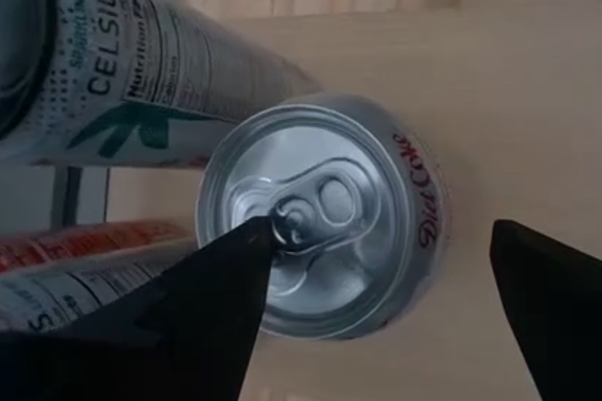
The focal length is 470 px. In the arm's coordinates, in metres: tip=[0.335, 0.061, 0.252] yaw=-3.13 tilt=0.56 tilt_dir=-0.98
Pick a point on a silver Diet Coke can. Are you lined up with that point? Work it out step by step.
Silver Diet Coke can: pixel (317, 216)
Going straight down, the gripper lands at: (386, 243)
Offset right in the image ≈ -0.016 m
Offset up in the image ≈ 0.006 m
Image right, in the arm's axes = (cos(yaw), sin(yaw)) = (cos(-3.13), sin(-3.13)) = (-1.000, -0.012)
Image up, in the arm's axes = (-sin(yaw), cos(yaw)) = (0.012, -1.000)
Move = offset right × image right + offset up × image up = -0.016 × (-1.000, -0.012) + 0.006 × (0.012, -1.000) = (0.016, -0.006) m
Goal = tip + move = (0.335, 0.061) + (0.016, -0.006) = (0.351, 0.055) m
Length of the move = √(0.016² + (-0.006)²) = 0.017 m
Lined up (within 0.02 m)? 0.017 < 0.02, so yes
